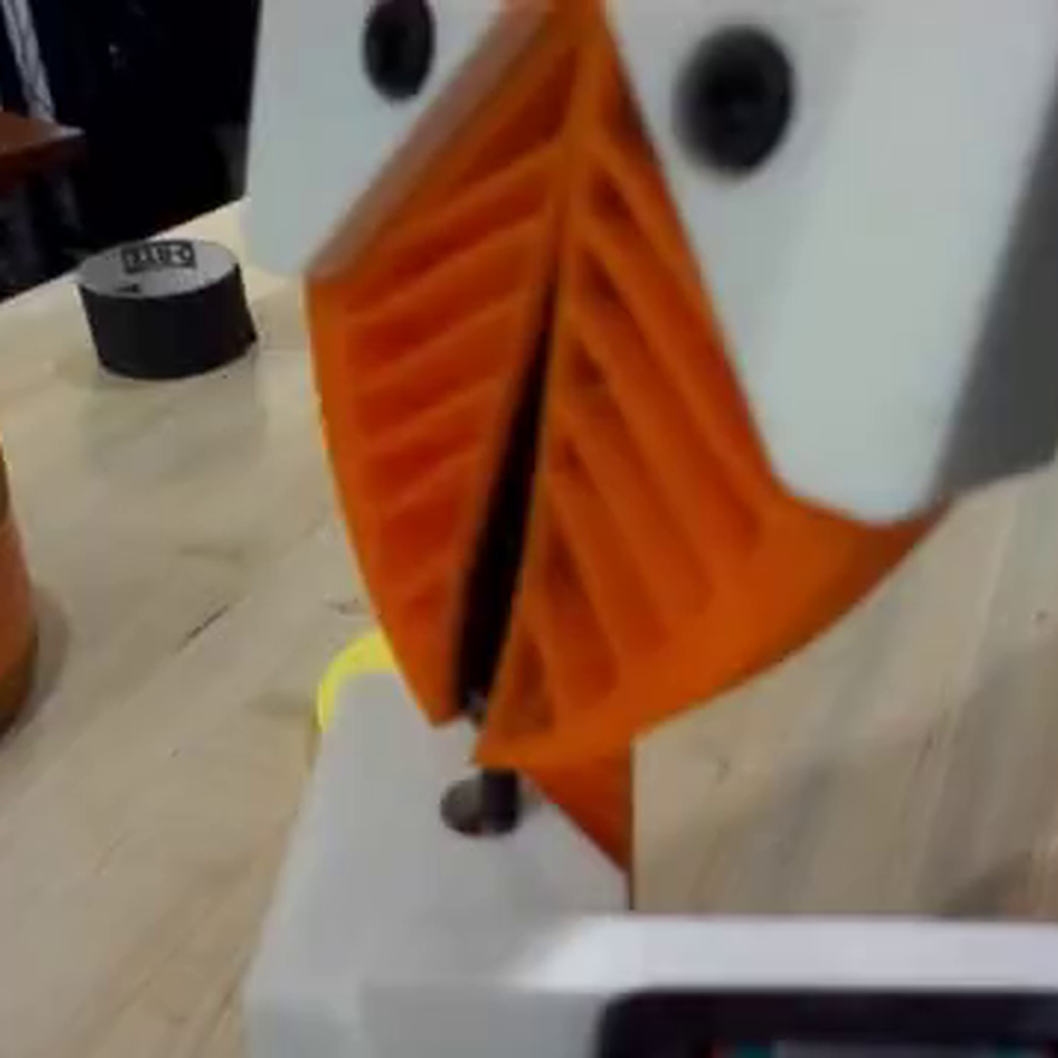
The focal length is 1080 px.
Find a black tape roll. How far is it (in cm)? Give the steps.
Location: (166, 305)
Edges: (89, 327), (244, 288)
Apparent size = √((244 - 89)² + (327 - 288)²) = 160 px
Real size ≈ 8.3 cm
Distance from the camera = focal length × real size / apparent size = 1080 × 8.3 / 160 = 56.0 cm
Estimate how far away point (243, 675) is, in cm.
40.6
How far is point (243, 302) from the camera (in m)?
0.615
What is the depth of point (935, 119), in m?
0.081
